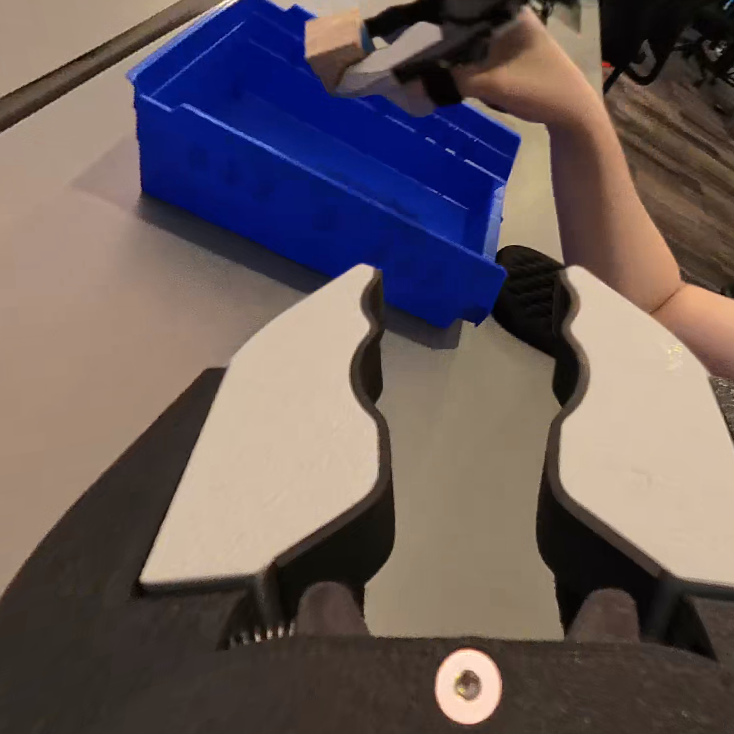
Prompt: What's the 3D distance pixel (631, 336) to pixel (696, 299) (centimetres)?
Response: 44.3 cm

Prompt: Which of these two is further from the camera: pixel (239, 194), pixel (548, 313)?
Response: pixel (548, 313)

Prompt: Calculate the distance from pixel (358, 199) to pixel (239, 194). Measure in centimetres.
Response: 9.2 cm

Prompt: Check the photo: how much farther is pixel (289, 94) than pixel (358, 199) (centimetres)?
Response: 16.0 cm

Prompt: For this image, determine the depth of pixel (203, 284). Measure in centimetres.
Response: 42.0 cm

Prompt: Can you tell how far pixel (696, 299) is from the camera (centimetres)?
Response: 45.1 cm

